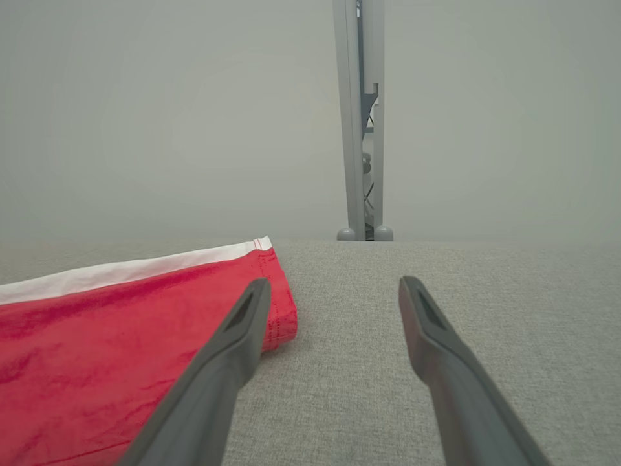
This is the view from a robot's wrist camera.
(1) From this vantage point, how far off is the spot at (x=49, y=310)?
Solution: 239mm from the camera.
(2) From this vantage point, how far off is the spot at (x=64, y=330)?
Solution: 228mm from the camera.
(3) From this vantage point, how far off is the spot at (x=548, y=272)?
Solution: 267mm from the camera.
